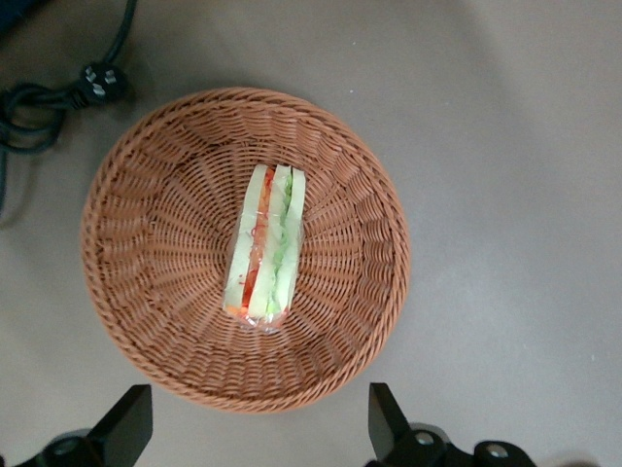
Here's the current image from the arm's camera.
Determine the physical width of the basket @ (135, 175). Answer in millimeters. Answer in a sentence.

The span of the basket @ (135, 175) from edge to edge is 293 millimeters.

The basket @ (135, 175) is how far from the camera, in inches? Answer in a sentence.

The z-distance from the camera to the basket @ (135, 175) is 13.5 inches.

